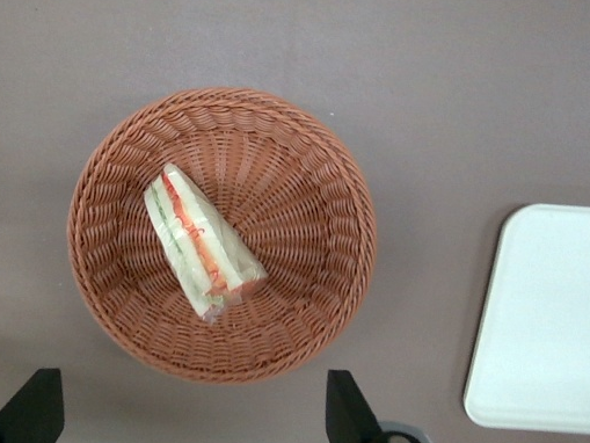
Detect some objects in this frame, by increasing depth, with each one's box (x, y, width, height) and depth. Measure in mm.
wrapped sandwich: [144, 164, 123, 158]; 371 mm
brown wicker basket: [68, 88, 308, 295]; 453 mm

